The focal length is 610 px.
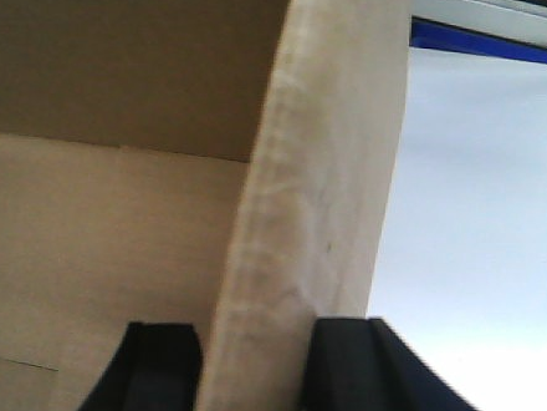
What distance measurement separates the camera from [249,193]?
0.277 feet

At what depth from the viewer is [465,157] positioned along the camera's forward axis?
1.890ft

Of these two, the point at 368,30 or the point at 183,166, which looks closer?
the point at 368,30

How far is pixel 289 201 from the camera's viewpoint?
8.6cm

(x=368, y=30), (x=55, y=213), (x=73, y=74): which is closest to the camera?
(x=368, y=30)

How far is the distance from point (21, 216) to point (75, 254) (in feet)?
0.137

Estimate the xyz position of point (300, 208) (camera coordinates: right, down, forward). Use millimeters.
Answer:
(4, 0, 89)

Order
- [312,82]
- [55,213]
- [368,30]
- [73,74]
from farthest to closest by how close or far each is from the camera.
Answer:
1. [55,213]
2. [73,74]
3. [368,30]
4. [312,82]

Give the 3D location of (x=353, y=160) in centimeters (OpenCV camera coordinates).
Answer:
(1.7, -0.9, 12.9)

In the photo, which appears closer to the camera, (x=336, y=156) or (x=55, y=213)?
(x=336, y=156)

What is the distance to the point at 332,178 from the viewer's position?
108 millimetres

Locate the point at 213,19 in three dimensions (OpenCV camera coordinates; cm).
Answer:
(-1.8, -5.6, 18.5)

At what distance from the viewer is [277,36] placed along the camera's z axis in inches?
7.89

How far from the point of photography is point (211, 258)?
1.198ft

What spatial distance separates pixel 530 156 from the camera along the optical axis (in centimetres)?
57.5

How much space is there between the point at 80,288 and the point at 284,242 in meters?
0.288

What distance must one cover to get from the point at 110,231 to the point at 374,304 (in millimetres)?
235

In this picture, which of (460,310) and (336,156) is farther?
(460,310)

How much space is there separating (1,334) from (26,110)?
12.9 cm

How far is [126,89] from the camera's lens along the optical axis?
28.6 centimetres

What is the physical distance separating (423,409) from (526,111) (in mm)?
577

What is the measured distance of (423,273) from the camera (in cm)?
51.6

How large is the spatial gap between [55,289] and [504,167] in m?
0.407
